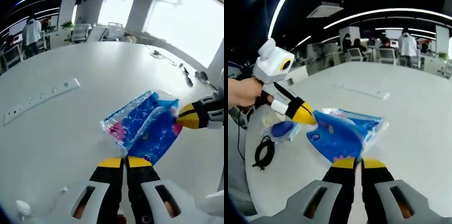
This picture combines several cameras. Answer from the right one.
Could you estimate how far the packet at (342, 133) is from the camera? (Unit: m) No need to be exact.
around 0.15 m
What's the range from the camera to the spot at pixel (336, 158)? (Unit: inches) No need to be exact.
around 5 in
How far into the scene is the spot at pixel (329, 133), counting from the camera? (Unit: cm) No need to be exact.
around 17 cm
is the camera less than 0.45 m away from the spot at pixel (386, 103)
yes
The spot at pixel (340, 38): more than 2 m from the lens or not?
yes
